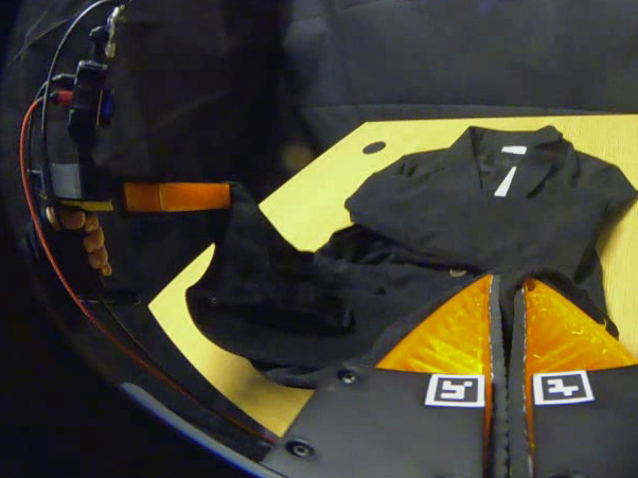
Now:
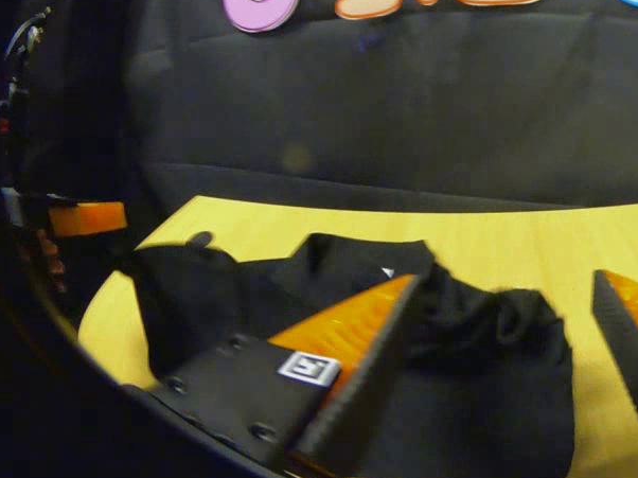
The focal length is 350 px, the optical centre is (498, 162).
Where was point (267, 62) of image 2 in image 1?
[420, 17]
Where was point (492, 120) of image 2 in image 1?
[605, 50]
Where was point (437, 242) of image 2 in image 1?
[562, 129]
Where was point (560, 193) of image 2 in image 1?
out of view
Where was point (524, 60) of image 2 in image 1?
[624, 5]
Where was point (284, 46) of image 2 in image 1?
[433, 4]
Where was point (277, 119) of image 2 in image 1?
[433, 59]
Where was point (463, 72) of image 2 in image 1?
[580, 15]
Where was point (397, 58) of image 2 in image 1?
[529, 8]
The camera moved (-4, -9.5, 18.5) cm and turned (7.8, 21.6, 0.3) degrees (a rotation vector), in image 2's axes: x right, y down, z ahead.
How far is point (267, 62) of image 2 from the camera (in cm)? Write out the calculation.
In image 1: (420, 17)
Lens distortion: too large to triangulate
Estimated depth ≈ 57.9 cm
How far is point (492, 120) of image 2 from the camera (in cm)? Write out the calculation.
In image 1: (605, 50)
Lens distortion: too large to triangulate
Estimated depth ≈ 59.1 cm
